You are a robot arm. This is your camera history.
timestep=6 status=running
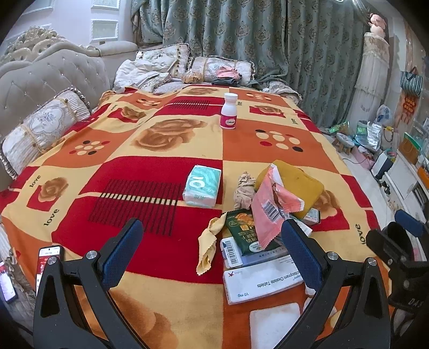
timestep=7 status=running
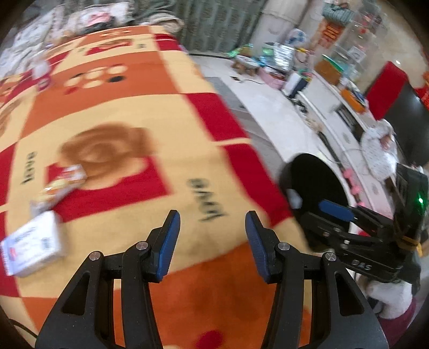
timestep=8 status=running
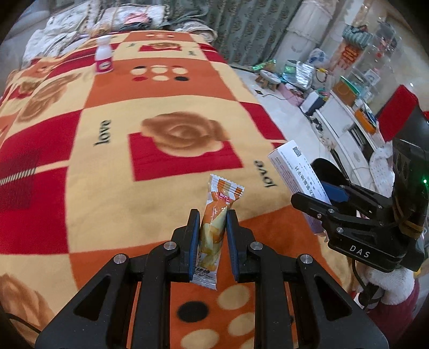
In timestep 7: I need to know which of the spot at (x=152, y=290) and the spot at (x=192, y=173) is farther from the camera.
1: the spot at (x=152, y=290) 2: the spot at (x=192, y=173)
2
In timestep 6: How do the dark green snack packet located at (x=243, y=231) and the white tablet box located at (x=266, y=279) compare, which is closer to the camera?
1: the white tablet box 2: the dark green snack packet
1
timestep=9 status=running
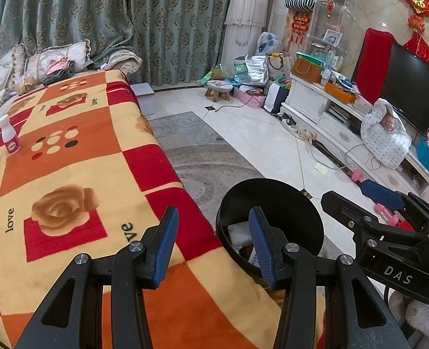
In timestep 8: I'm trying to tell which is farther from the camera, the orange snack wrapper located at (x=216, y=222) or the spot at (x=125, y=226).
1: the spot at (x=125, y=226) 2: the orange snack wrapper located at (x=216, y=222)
1
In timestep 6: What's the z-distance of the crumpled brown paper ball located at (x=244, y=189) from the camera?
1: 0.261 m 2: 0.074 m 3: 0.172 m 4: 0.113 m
1
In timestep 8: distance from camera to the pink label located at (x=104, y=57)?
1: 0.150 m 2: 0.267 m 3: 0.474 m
2
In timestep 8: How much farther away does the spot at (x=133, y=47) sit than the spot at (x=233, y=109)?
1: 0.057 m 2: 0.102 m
2
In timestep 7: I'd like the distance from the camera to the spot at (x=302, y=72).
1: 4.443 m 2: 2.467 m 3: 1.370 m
3
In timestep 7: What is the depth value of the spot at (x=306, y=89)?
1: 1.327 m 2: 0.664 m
1
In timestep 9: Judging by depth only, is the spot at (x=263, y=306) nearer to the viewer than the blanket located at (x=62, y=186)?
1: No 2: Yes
2
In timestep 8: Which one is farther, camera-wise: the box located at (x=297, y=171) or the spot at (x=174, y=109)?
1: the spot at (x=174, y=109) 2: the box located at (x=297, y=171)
1
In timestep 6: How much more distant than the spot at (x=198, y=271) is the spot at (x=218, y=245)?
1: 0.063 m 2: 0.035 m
2
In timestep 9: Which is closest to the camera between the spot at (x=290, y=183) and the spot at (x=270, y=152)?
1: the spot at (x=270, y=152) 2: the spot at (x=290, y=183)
2
